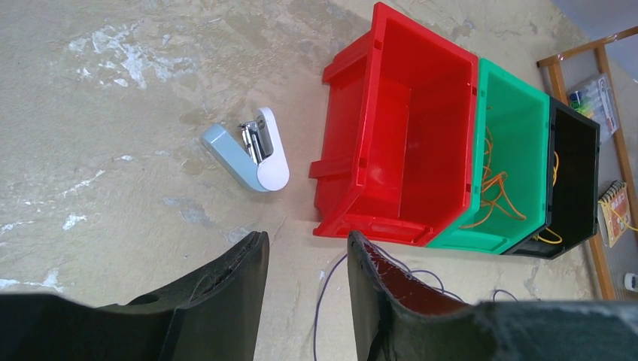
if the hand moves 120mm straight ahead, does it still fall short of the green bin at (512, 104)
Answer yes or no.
Yes
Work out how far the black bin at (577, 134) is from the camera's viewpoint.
420mm
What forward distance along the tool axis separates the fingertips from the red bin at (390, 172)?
155mm
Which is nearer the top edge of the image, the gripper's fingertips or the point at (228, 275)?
The gripper's fingertips
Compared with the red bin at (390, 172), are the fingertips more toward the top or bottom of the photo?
Bottom
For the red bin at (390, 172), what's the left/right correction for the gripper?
Right by 78mm
